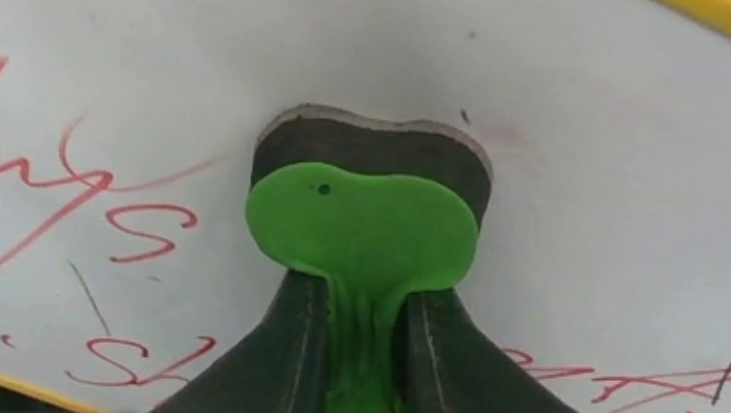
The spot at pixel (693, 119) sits 4.8 inches from the camera.
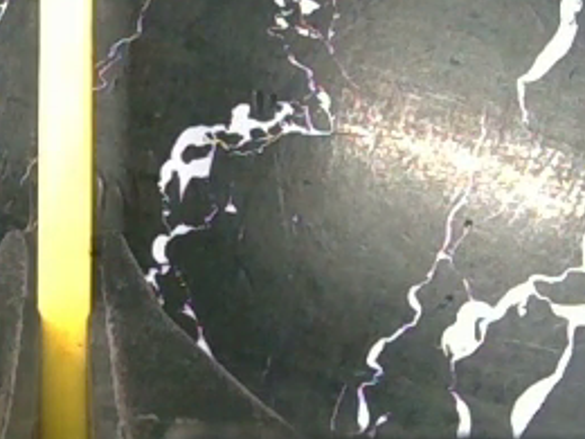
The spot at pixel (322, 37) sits 13.5 inches from the camera.
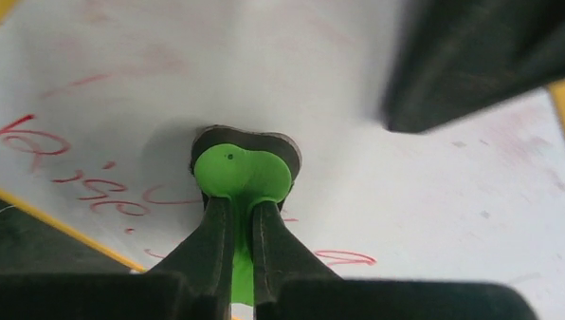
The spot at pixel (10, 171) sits 5.8 inches from the camera.
